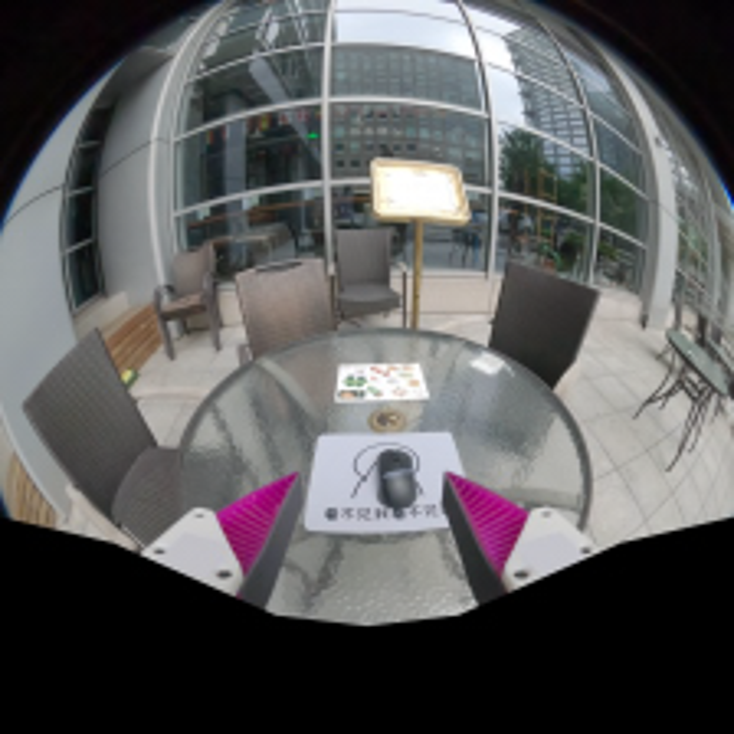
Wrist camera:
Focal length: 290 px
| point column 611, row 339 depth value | 269.1 cm |
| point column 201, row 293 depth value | 257.7 cm |
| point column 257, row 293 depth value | 137.6 cm |
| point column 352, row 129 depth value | 224.9 cm |
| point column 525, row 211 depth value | 281.9 cm |
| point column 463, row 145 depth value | 236.9 cm |
